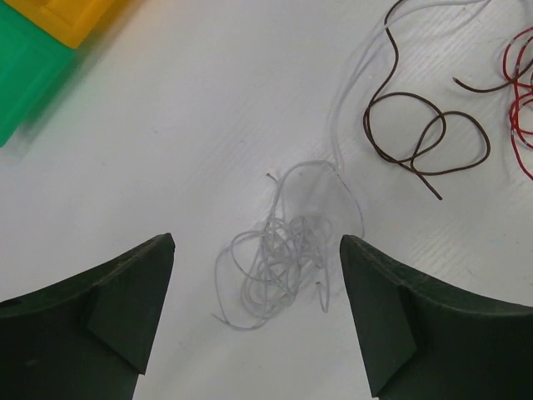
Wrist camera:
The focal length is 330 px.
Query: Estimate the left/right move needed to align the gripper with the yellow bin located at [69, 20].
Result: 13.9 centimeters to the left
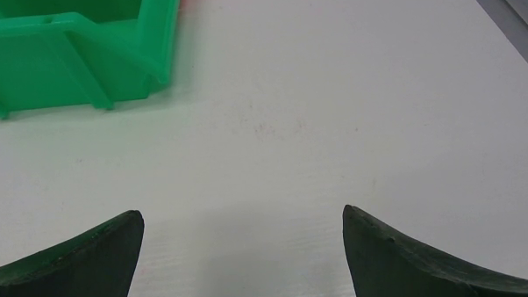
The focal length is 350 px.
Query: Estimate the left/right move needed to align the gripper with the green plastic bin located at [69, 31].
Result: 10.7 centimeters to the left
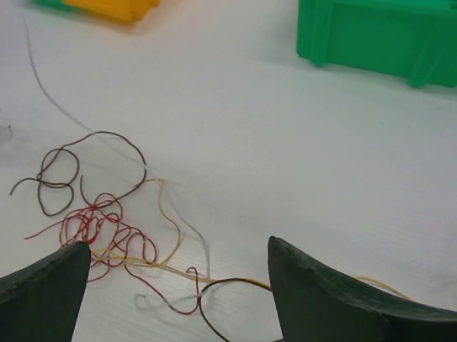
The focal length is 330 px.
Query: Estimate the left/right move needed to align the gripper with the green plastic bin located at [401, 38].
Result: 18.0 centimeters to the right
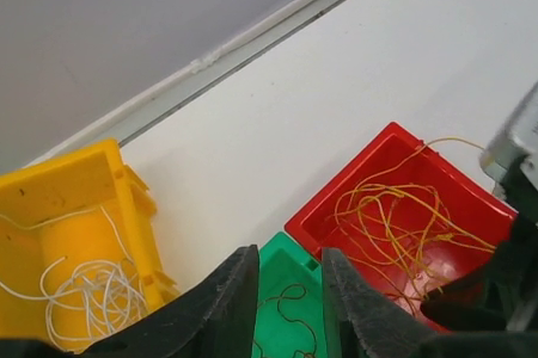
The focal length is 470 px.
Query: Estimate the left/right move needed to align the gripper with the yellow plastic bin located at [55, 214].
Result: 22.1 centimeters to the left
